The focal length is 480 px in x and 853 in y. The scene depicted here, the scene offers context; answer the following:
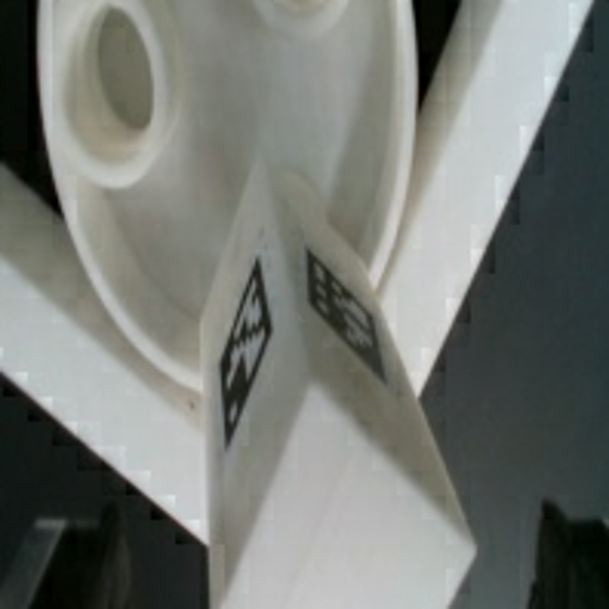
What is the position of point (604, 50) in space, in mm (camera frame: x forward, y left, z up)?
(158, -98, 47)

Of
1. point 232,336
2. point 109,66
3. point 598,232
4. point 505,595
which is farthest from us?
point 505,595

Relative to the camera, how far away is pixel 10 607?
67 mm

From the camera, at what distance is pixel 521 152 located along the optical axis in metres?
0.134

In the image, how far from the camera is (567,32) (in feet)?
0.419

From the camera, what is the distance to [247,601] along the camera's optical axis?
8.9 centimetres

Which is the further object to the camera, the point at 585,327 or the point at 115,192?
the point at 585,327

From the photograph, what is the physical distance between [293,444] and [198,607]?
14.2 centimetres

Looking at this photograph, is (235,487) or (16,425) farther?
(16,425)

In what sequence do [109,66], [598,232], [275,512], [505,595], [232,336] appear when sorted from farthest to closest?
1. [505,595]
2. [598,232]
3. [109,66]
4. [232,336]
5. [275,512]

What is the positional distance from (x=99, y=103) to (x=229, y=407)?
7.8 cm

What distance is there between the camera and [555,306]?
0.178 m

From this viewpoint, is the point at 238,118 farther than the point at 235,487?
Yes

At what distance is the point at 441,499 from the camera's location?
8.8 cm

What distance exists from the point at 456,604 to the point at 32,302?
173mm

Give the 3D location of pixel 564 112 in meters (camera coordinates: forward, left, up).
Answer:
(0.163, -0.087, 0.036)

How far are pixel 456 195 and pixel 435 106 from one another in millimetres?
20

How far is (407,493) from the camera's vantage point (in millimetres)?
85

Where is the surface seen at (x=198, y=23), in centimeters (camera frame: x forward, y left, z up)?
(14.7, 3.2, 4.8)

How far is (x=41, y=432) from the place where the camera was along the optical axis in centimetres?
18.6

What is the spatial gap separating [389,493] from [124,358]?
3.76 inches

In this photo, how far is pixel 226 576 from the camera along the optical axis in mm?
91
